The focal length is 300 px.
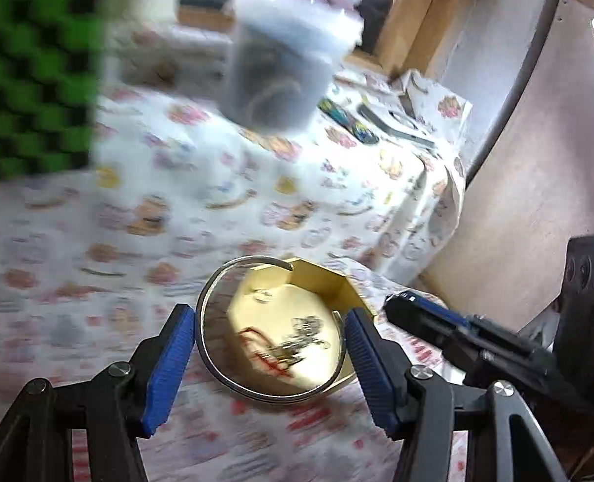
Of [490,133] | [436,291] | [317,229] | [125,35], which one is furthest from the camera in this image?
[436,291]

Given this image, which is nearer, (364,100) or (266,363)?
(266,363)

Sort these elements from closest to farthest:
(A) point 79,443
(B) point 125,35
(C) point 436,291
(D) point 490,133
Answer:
(A) point 79,443
(B) point 125,35
(D) point 490,133
(C) point 436,291

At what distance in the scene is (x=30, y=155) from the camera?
0.320ft

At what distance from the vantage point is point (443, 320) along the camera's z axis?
15.3 cm

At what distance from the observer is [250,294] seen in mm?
282

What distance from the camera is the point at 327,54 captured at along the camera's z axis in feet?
0.583

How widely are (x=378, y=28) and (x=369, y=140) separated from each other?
0.243 metres

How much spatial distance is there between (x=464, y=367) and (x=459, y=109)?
334mm

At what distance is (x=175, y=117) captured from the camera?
18.0cm

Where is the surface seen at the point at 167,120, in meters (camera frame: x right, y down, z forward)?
(-0.085, -0.081, 0.176)

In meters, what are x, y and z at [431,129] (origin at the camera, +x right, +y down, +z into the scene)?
(0.186, -0.148, 0.362)

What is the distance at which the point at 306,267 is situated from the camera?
0.287 metres

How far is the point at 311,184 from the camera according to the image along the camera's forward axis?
239mm

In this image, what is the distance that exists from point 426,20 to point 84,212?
0.477 meters

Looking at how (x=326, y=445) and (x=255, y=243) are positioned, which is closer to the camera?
(x=326, y=445)

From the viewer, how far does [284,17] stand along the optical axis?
148mm

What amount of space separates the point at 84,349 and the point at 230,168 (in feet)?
0.590

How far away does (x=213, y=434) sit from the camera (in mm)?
179

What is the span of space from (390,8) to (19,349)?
57.6 cm

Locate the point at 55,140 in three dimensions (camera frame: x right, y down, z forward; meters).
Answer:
(-0.111, -0.047, 0.101)

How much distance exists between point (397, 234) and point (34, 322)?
1.297 ft

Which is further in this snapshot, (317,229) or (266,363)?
(317,229)
